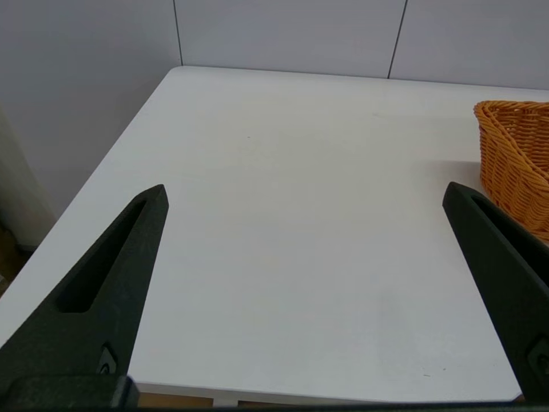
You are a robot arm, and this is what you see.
Is the distance from the camera to pixel x=32, y=126 smaller than the distance from the camera to pixel x=272, y=187?
No
Is the distance from the camera to pixel x=241, y=292 smaller than the distance from the camera to pixel x=158, y=75?
Yes
Is the distance from the camera to pixel x=7, y=295 smaller than the distance from the camera to pixel x=313, y=58?
Yes
